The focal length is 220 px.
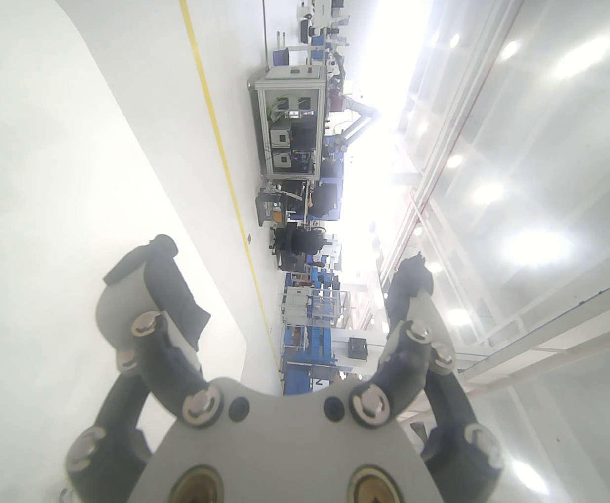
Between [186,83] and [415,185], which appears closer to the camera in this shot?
[186,83]

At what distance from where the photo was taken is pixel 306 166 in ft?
10.988

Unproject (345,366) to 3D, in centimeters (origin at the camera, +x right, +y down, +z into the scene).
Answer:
(91.0, 269.1, 522.5)

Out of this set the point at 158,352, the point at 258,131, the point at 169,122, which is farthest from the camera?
the point at 258,131

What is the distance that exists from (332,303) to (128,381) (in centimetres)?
589.7

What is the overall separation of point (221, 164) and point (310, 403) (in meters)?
2.196

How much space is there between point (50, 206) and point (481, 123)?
6314 millimetres

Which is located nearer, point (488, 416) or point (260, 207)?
point (260, 207)

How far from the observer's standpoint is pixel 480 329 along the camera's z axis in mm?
4491

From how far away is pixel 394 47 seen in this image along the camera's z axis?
5.832 meters

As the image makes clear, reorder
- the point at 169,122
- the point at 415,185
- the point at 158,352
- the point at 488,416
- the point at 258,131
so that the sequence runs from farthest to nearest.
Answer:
the point at 415,185 > the point at 488,416 > the point at 258,131 > the point at 169,122 > the point at 158,352

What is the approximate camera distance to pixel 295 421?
0.214 feet

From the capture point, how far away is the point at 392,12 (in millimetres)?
5501

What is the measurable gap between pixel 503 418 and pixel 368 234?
4891 mm

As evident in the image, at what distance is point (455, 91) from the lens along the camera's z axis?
202.65 inches

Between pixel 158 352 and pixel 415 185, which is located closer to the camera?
pixel 158 352

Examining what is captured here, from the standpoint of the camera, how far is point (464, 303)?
194.17 inches

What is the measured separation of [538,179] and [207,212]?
454.0 centimetres

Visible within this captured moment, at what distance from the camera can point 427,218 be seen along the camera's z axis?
6048mm

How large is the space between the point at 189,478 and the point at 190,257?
19.74 inches

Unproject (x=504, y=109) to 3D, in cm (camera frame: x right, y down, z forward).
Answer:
(348.8, -250.0, 412.1)

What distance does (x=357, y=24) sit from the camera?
5.659 m

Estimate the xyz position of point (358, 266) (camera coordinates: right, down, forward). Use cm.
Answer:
(165.8, 49.4, 710.7)
